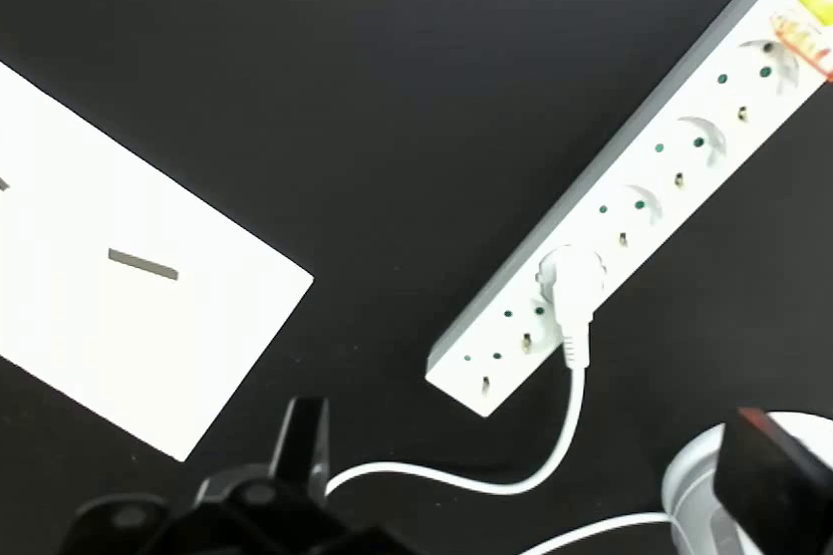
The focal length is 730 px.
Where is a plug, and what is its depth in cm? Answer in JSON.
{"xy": [573, 272], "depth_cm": 40.8}
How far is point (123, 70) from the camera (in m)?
0.44
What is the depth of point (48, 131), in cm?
46.5
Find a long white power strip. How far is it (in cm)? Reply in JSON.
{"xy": [786, 33], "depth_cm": 33.6}
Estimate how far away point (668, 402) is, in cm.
50.1
